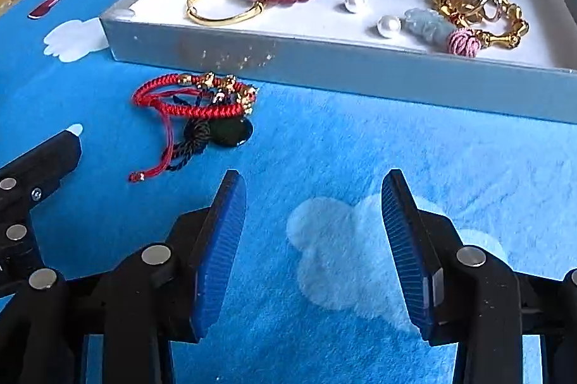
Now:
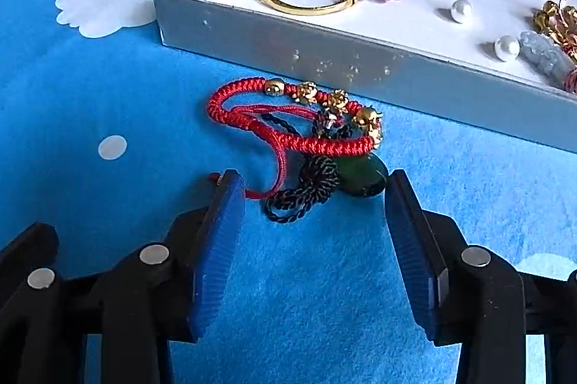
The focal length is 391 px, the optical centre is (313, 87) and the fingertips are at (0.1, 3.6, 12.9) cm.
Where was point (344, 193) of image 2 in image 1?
[217, 145]
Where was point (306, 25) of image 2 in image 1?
[216, 31]
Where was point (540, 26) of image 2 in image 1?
[436, 4]
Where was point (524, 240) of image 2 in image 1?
[373, 180]
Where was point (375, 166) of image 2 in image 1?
[247, 126]
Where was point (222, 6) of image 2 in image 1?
[146, 24]
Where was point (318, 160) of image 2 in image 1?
[194, 121]
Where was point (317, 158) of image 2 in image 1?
[194, 120]
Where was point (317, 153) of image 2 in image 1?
[193, 116]
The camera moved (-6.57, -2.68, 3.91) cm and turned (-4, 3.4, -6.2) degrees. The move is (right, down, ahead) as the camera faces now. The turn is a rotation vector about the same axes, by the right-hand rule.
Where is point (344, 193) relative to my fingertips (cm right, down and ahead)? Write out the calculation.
Match in image 1: (217, 145)
Lens distortion: small
Without the rotation = (217, 145) rotated by (4, -3.4, 6.2) degrees = (188, 106)
Parallax in x = 188 - 344 = -156 px
Pixels from centre = 188 - 313 = -125 px
Depth = (focal length * move right - pixels from centre * move ahead) / parallax = (391 * (-6.57) - (-125) * 3.91) / (-156) = (-2568.87 - (-488.75)) / (-156) = -2080.12 / (-156) = 13.3 cm
Right of the camera = (x - centre x) * depth / focal length = (344 - 313) * 13.3 / 391 = 1.1 cm
Down from the camera = (y - centre y) * depth / focal length = (193 - 87) * 13.3 / 391 = 3.6 cm
From the fingertips = (right, down, depth) - fingertips = (1.1, 3.6, 13.3) - (0.1, 3.6, 12.9) = (1.0, 0.0, 0.4) cm
If I closed now, would that point be between the fingertips? yes
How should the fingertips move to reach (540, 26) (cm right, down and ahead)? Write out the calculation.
Match in image 1: (436, 4)
Lens distortion: too large to triangulate
Depth ~ 21.1 cm
Right of the camera ~ 14.1 cm
Down from the camera ~ -3.8 cm
From the fingertips = (right, down, depth) - fingertips = (14.1, -3.8, 21.1) - (0.1, 3.6, 12.9) = (14.0, -7.4, 8.2) cm
If I closed now, would that point be between the fingertips? no
